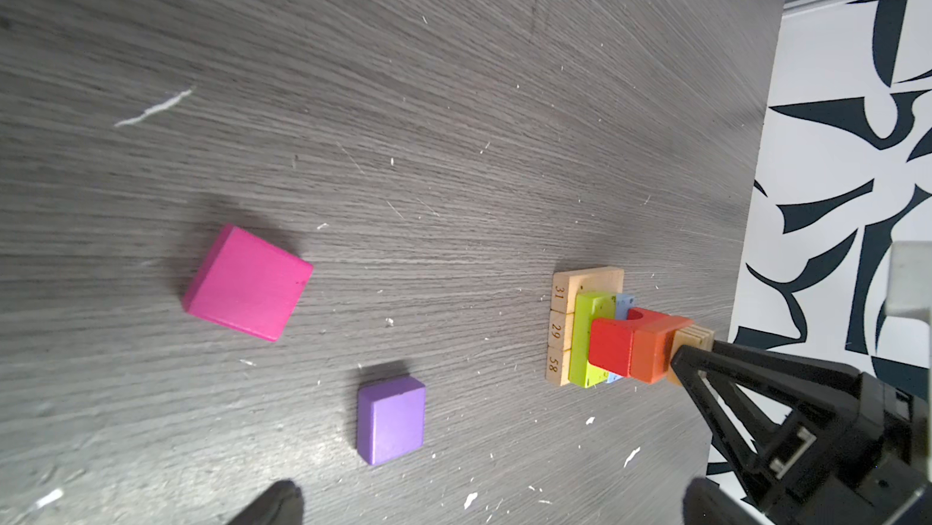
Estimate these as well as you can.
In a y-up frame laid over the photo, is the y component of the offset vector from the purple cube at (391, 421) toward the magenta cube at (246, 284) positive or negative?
Positive.
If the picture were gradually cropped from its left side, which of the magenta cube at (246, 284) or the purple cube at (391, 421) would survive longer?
The purple cube.
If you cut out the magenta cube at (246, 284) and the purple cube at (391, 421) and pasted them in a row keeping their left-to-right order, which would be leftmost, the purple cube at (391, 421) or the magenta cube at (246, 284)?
The magenta cube.
